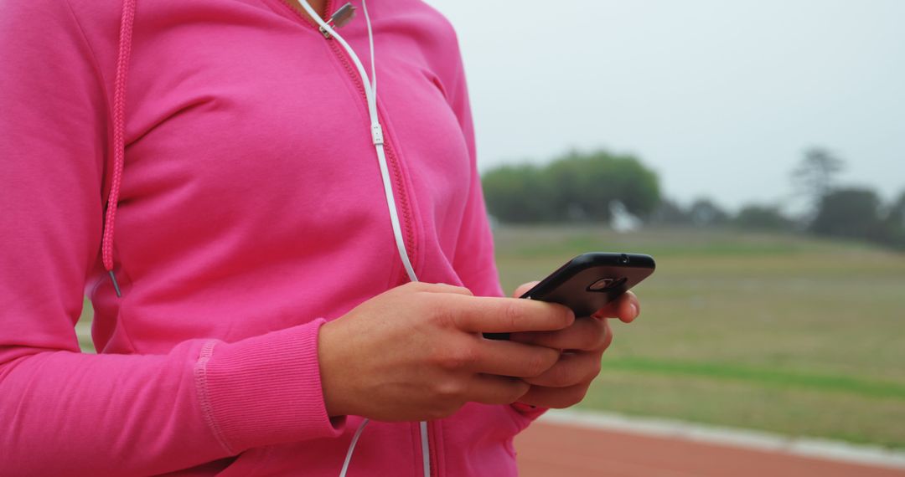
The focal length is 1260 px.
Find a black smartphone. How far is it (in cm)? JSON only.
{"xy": [589, 283], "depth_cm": 69.1}
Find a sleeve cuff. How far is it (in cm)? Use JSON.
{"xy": [264, 388], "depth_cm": 67.9}
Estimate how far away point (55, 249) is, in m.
0.69
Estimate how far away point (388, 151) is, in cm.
76.7
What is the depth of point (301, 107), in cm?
75.0
